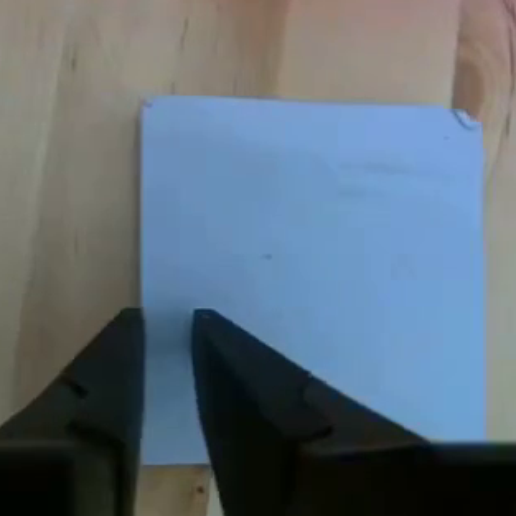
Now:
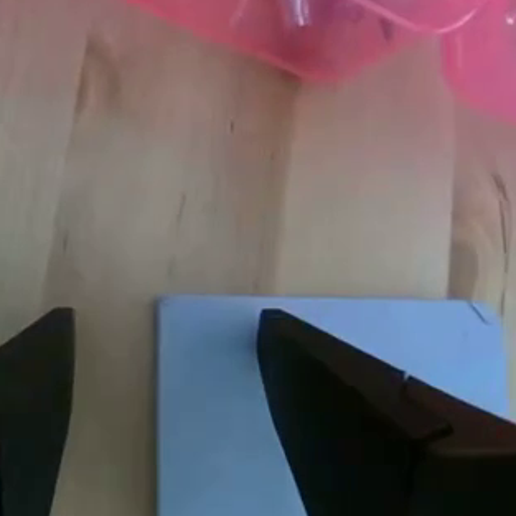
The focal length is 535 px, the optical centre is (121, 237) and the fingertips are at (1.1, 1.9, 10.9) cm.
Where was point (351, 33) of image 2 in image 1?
out of view
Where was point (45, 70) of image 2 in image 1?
out of view
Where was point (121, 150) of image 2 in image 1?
out of view
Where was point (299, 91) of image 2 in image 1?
out of view
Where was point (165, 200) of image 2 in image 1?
[168, 23]
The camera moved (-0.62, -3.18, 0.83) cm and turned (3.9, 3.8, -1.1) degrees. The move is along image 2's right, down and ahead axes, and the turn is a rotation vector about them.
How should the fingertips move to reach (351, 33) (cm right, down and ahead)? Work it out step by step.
Same point in image 1: out of view, so can't triangulate
Estimated depth ≈ 11.6 cm
Right of the camera = (x - centre x) × depth / focal length = (351 - 121) × 11.6 / 535 = 5.0 cm
Down from the camera = (y - centre y) × depth / focal length = (33 - 237) × 11.6 / 535 = -4.4 cm
From the fingertips = (right, down, depth) - fingertips = (5.0, -4.4, 11.6) - (1.1, 1.9, 10.9) = (3.9, -6.3, 0.7) cm
Is that point where the fingertips would close? no
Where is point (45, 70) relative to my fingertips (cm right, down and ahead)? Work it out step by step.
Same point in image 1: out of view, so can't triangulate
Estimated depth ≈ 11.5 cm
Right of the camera = (x - centre x) × depth / focal length = (45 - 121) × 11.5 / 535 = -1.6 cm
Down from the camera = (y - centre y) × depth / focal length = (70 - 237) × 11.5 / 535 = -3.6 cm
From the fingertips = (right, down, depth) - fingertips = (-1.6, -3.6, 11.5) - (1.1, 1.9, 10.9) = (-2.7, -5.5, 0.6) cm
Is that point where the fingertips would close? no
